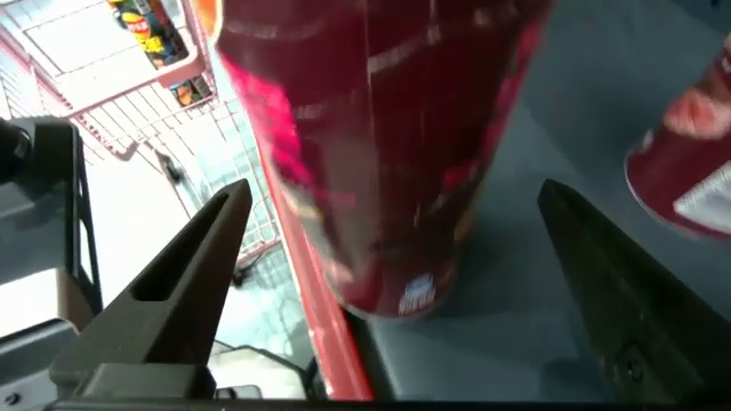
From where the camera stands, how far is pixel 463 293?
16.6 centimetres

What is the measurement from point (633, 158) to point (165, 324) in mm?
216

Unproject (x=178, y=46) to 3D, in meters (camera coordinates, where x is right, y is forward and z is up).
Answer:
(-0.333, 0.665, 0.289)

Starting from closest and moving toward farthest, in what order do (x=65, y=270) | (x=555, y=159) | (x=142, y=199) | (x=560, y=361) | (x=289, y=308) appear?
1. (x=560, y=361)
2. (x=555, y=159)
3. (x=65, y=270)
4. (x=289, y=308)
5. (x=142, y=199)

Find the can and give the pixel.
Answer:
(388, 136)

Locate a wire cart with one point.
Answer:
[136, 93]

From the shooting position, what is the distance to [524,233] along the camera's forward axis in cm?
17.9

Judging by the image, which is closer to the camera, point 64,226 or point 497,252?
point 497,252

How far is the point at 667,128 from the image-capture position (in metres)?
0.167

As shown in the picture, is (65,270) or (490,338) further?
(65,270)

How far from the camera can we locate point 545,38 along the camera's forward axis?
10.00 inches

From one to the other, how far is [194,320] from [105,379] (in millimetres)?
25

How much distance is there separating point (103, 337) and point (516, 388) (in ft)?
0.458

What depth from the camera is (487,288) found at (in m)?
0.166

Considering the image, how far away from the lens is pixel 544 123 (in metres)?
0.216

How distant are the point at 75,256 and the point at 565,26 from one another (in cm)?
47.6

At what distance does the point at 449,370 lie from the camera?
0.491 ft

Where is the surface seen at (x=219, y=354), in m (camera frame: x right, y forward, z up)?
(-0.339, 0.870, -0.341)

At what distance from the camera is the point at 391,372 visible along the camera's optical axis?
0.494 feet
